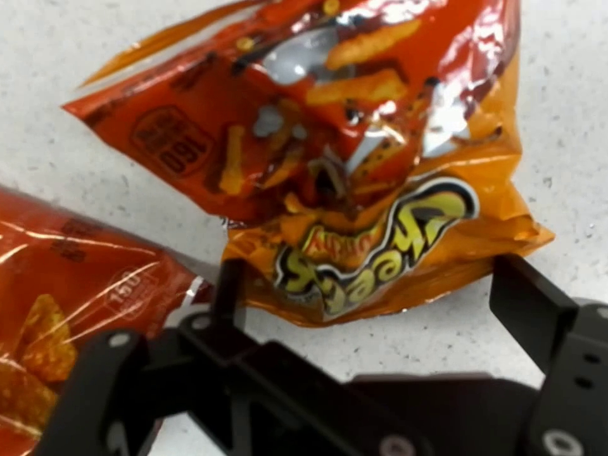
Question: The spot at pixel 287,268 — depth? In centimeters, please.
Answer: 13 centimeters.

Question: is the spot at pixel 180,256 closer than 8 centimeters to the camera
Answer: No.

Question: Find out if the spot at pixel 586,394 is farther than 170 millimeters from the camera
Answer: No.

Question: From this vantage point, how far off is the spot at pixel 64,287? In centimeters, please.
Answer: 16 centimeters.

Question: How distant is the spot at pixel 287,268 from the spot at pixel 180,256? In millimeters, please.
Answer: 64 millimeters.

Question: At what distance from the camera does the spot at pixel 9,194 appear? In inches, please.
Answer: 7 inches.

